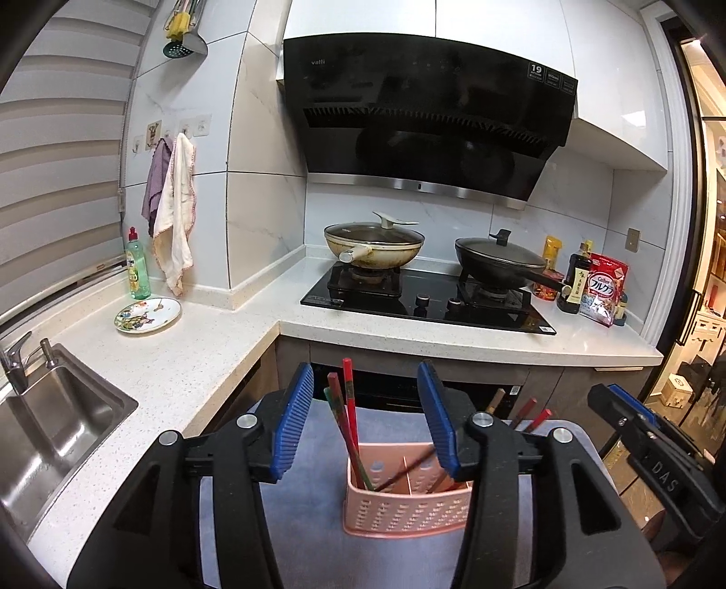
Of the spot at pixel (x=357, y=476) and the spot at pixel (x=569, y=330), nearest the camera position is the spot at pixel (x=357, y=476).
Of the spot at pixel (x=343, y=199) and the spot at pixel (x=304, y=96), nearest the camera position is the spot at pixel (x=304, y=96).
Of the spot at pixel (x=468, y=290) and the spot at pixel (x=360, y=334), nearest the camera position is the spot at pixel (x=360, y=334).
